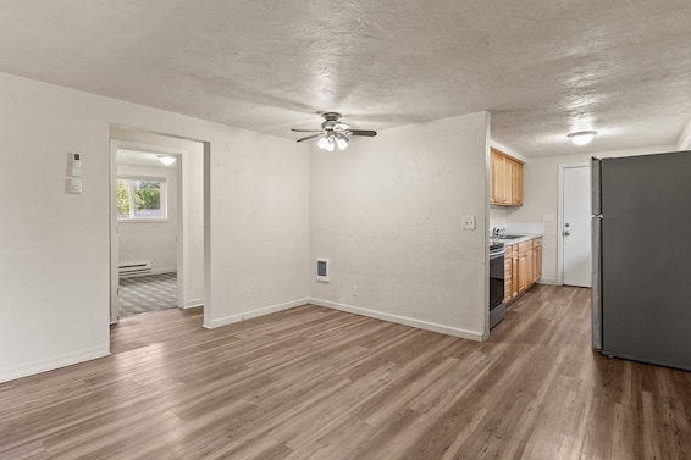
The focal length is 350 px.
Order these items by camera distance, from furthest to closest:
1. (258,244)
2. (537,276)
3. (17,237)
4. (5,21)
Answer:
(537,276) > (258,244) > (17,237) > (5,21)

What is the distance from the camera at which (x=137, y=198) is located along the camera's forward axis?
28.0 feet

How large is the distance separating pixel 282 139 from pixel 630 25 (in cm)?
402

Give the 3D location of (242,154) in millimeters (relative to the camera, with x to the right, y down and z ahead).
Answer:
(-1319, -981, 4603)

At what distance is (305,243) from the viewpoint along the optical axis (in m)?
5.45

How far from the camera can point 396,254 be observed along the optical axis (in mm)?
4464

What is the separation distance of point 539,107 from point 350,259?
114 inches

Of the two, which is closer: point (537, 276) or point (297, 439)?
point (297, 439)

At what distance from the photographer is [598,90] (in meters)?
2.97

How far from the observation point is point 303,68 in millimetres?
2633

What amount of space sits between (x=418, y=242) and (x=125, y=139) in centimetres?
402

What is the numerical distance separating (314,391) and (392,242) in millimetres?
2222

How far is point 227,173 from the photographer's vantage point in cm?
447

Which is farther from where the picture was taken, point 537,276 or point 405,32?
point 537,276

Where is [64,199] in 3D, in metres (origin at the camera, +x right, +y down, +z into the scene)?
(-2.46, -0.27, 3.22)

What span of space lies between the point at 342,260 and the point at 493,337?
219cm

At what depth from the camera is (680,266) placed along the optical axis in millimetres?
2915

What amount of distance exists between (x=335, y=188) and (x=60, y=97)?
3083 mm

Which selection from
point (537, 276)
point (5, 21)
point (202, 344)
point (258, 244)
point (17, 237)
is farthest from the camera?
point (537, 276)

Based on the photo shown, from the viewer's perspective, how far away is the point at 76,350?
10.9ft

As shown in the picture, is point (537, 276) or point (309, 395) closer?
point (309, 395)

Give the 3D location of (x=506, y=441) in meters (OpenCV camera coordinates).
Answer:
(0.95, 1.24, 2.08)

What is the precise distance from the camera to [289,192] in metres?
5.20
